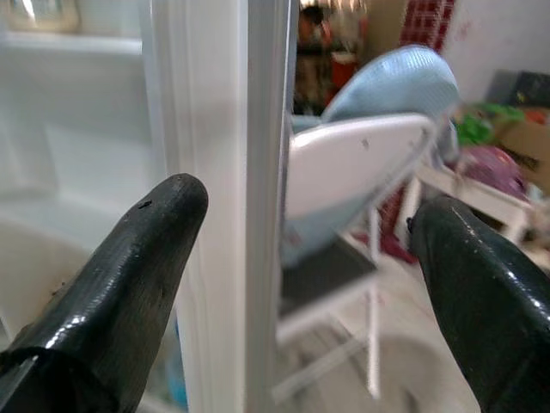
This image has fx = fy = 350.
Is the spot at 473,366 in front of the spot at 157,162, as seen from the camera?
yes

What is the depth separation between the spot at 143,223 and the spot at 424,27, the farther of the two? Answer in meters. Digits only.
1.175

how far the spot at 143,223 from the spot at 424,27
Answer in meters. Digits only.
1.441

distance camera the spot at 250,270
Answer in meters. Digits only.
0.357

